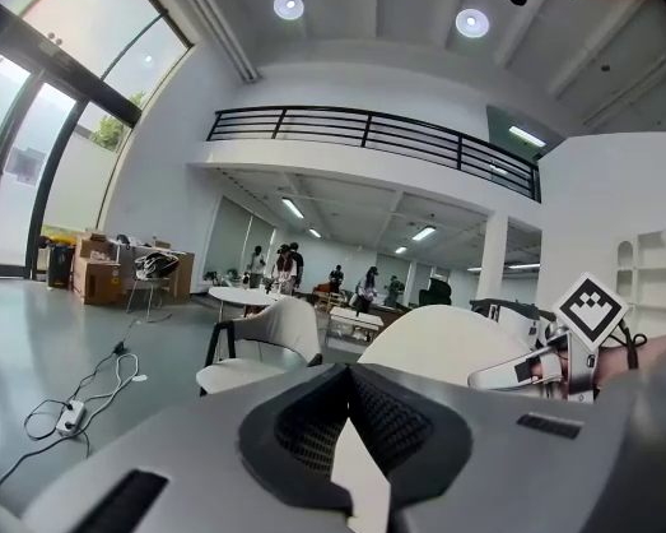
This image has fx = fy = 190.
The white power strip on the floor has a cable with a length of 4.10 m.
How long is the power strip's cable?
4.10 m
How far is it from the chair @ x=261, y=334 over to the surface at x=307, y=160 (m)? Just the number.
2.49
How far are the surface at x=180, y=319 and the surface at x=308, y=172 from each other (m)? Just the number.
2.68
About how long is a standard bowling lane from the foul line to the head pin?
About 18 metres (60 feet)
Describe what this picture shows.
A wide-angle view past a gripper into a bright, high-ceilinged room with pale chairs, a round table, cardboard boxes, a balcony overhead and several people in the background.
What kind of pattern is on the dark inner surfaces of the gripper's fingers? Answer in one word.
Grid
